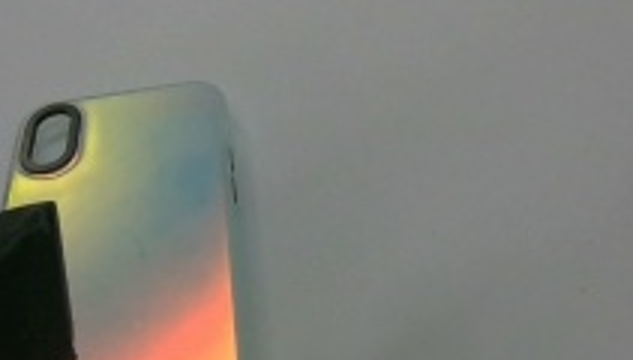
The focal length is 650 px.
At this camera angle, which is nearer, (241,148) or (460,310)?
(460,310)

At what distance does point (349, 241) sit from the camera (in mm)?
207

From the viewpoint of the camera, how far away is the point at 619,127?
232 mm

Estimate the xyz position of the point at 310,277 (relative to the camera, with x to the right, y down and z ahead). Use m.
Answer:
(-0.002, 0.030, 0.200)

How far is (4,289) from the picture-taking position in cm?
7.5

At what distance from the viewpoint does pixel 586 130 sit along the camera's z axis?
0.231m

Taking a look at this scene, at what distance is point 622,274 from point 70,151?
18.6 cm

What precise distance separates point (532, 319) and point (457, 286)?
0.076ft

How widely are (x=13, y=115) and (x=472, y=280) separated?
0.584ft

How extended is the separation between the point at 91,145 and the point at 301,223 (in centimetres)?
8.2

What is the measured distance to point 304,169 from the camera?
0.739 feet

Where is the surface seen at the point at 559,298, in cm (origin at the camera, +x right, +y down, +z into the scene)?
(7.2, 3.5, 19.2)

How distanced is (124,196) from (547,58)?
168mm

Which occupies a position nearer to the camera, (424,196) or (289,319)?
(289,319)

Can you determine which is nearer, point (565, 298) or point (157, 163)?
point (565, 298)

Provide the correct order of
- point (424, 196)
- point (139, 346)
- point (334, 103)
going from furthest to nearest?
point (334, 103) → point (424, 196) → point (139, 346)

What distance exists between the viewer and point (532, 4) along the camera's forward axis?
276mm

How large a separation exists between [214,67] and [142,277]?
96 mm

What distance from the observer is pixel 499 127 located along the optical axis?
0.768ft

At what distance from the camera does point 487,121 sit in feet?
0.774

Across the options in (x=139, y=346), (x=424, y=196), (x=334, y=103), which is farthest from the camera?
(x=334, y=103)

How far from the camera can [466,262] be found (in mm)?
200

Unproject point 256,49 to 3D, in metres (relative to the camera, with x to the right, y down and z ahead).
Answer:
(-0.024, -0.053, 0.265)
